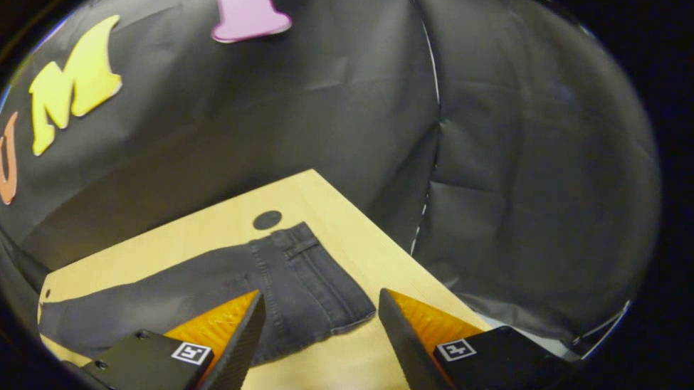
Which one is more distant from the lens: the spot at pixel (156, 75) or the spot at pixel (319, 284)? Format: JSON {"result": "spot at pixel (156, 75)"}
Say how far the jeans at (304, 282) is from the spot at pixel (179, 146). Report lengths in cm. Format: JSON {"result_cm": 38.4}
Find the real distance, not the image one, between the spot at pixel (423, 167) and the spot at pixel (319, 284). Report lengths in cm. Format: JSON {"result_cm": 54.8}
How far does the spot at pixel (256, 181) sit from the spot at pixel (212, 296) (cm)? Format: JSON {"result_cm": 33.4}
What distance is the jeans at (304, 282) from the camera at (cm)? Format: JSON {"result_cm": 21.8}
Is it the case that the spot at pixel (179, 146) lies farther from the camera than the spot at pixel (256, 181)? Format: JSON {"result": false}
